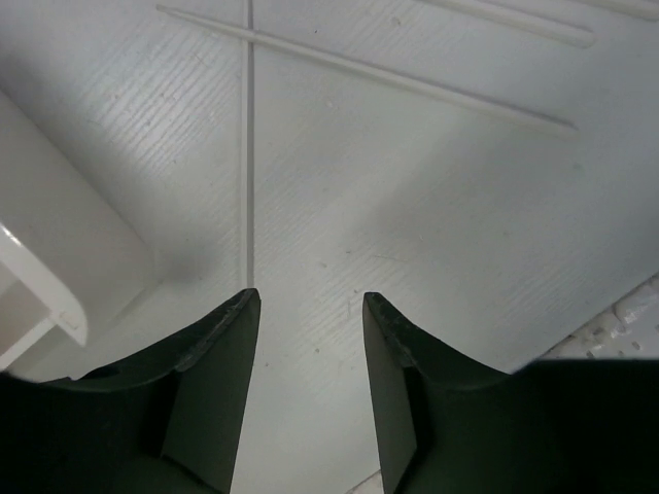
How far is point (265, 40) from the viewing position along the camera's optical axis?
8.20 inches

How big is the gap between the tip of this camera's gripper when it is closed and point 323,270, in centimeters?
9.9

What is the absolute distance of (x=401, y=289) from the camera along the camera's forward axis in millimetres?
253

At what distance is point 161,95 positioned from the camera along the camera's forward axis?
0.707 ft

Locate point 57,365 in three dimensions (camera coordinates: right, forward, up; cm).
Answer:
(-17.8, 26.4, -7.5)

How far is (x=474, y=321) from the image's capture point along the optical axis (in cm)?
26.1

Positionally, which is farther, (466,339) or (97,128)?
(466,339)

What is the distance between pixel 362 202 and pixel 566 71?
131 mm

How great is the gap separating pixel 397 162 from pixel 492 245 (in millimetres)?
79

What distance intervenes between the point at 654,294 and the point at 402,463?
0.268 m

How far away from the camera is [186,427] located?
0.077 metres

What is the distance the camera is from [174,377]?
71mm

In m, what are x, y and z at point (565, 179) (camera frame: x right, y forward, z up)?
(0.141, 0.234, 0.043)

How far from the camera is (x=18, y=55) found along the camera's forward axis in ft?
0.683

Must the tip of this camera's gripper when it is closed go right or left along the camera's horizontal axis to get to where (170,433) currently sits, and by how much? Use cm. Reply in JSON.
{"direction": "left", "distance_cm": 2.1}

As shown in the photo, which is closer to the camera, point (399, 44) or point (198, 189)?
point (399, 44)

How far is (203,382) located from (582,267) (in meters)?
0.251

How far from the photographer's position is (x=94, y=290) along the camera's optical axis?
0.187m

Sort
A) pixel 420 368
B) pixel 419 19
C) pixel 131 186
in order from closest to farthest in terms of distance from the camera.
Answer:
1. pixel 420 368
2. pixel 419 19
3. pixel 131 186

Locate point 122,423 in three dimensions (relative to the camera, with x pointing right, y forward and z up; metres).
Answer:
(-0.027, 0.053, -0.023)

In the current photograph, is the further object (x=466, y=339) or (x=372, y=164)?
(x=466, y=339)

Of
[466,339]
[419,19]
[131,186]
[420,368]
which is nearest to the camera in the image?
[420,368]

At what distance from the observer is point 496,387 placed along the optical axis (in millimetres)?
40

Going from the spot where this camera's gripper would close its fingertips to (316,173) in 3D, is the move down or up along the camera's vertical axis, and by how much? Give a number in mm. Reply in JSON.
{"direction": "up", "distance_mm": 63}

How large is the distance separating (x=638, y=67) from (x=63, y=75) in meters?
0.310

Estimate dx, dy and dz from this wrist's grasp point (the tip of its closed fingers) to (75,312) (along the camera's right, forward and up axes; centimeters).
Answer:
(-10.2, 2.3, -0.9)

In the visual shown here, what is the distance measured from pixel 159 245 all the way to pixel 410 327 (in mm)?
185
